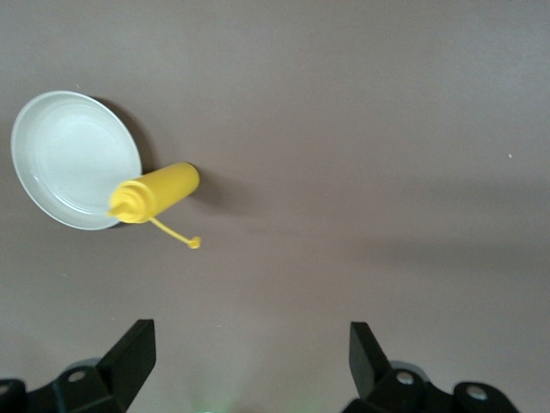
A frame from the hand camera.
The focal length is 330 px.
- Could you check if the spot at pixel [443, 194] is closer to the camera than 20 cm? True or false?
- False.
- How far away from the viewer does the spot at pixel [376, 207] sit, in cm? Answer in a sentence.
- From the viewpoint of this photo, the spot at pixel [376, 207] is 45.2 cm away.
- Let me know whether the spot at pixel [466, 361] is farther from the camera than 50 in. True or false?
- False.
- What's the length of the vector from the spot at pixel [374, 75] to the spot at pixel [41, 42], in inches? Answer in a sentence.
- A string stretched from the spot at pixel [374, 75] to the spot at pixel [41, 42] would measure 17.6 in.
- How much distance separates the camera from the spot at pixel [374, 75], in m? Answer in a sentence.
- The distance from the camera to the spot at pixel [374, 75] is 0.404 m.
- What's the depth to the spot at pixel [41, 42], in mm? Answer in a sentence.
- From where the picture was taken, the spot at pixel [41, 42] is about 450 mm away.
